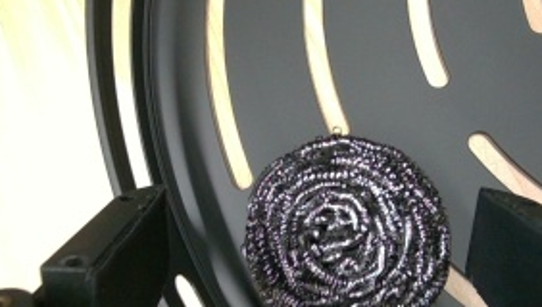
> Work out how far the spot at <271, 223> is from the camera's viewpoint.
Around 4.4 inches
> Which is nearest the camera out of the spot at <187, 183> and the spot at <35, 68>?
The spot at <187, 183>
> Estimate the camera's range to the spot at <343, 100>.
Around 6.1 inches
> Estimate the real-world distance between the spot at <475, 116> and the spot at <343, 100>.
Around 1.8 inches
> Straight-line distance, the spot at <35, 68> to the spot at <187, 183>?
Around 3.6 inches
